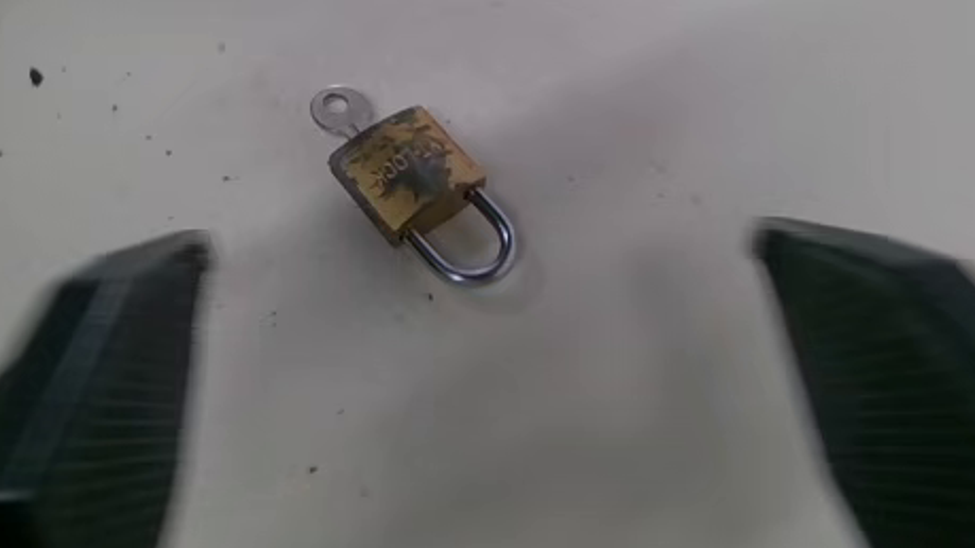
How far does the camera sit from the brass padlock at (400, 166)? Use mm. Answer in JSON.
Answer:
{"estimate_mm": 164}
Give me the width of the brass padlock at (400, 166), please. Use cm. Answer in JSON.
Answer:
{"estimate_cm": 2.3}
